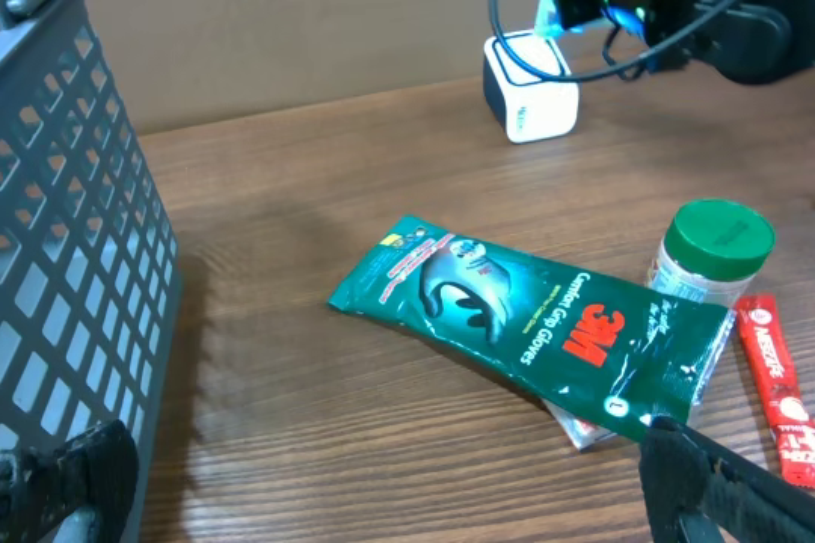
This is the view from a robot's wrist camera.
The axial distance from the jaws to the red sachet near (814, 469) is 15.1 cm.
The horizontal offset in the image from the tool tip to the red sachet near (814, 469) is 26.8 cm right.
